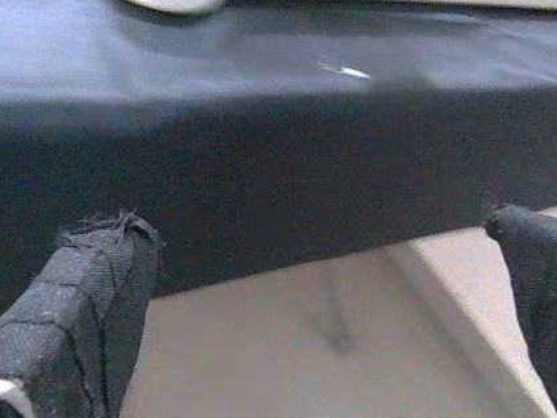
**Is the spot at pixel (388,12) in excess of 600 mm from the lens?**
no

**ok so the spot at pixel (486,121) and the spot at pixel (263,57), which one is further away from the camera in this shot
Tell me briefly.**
The spot at pixel (486,121) is deeper.

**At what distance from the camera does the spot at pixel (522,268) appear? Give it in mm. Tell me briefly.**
About 94 mm.

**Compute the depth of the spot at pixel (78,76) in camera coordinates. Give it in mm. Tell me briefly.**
Depth: 174 mm.

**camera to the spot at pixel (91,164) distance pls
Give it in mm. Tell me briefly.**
That's 177 mm.

